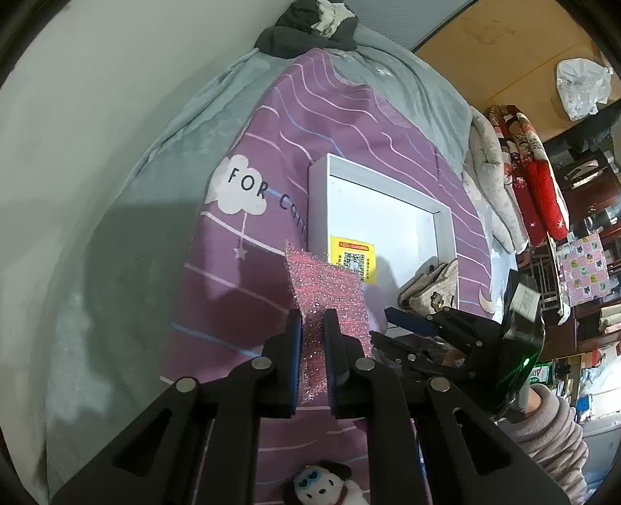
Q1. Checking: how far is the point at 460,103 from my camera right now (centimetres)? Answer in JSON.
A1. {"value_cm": 63.4}

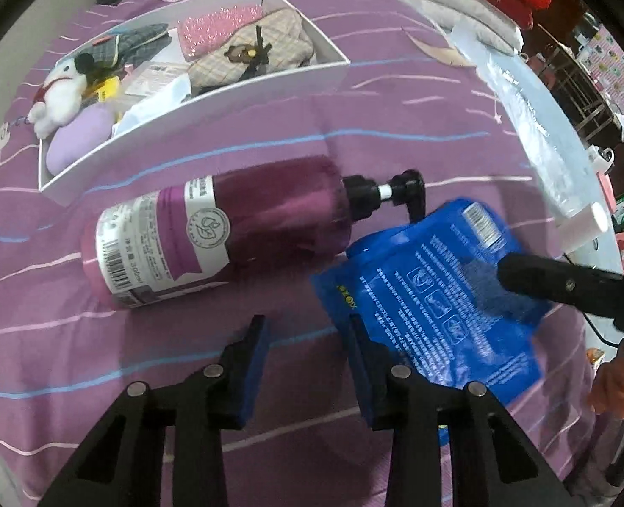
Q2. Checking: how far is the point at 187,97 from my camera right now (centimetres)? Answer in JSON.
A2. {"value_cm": 15.5}

